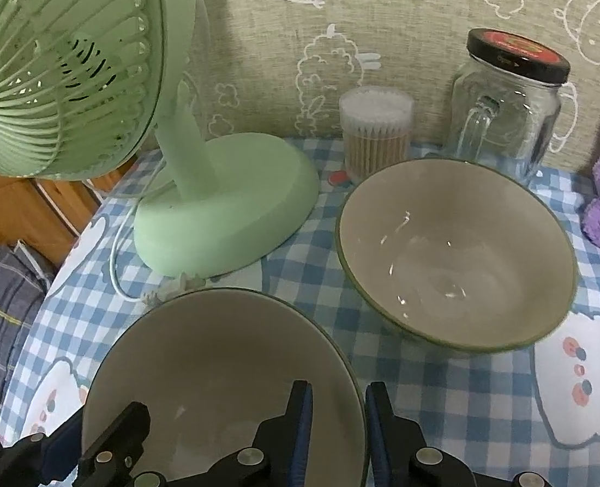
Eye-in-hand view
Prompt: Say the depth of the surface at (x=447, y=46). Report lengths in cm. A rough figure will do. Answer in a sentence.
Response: The distance between the lens and the surface at (x=447, y=46) is 23 centimetres.

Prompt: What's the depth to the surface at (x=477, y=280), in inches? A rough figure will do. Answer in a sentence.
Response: In camera coordinates, the surface at (x=477, y=280) has a depth of 7 inches.

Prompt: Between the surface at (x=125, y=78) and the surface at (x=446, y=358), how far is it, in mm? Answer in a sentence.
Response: The surface at (x=125, y=78) lies at a distance from the surface at (x=446, y=358) of about 217 millimetres.

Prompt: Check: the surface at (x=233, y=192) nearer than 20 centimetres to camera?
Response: Nope.

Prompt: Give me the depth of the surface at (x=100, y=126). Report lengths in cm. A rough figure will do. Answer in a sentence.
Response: Relative to the camera, the surface at (x=100, y=126) sits at a depth of 12 centimetres.

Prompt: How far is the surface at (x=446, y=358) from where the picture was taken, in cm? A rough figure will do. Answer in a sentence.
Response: Looking through the camera, the surface at (x=446, y=358) is about 18 centimetres away.

